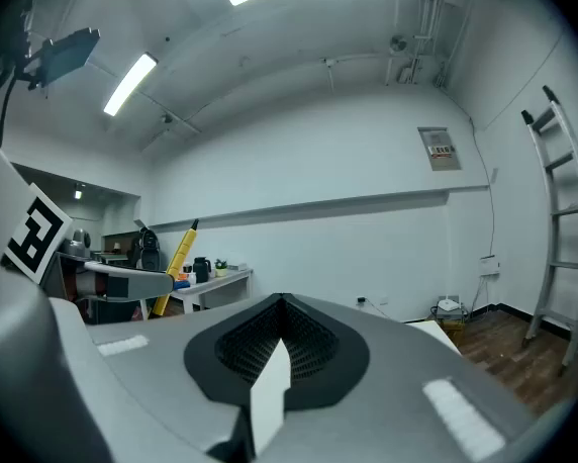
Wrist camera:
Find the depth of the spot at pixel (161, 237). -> 2.53m.
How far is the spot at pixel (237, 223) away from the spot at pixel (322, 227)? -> 1.11m.
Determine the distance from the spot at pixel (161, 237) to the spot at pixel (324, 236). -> 3.09m.
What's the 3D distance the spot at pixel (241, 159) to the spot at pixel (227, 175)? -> 0.30m.
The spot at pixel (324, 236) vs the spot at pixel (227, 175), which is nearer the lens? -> The spot at pixel (324, 236).
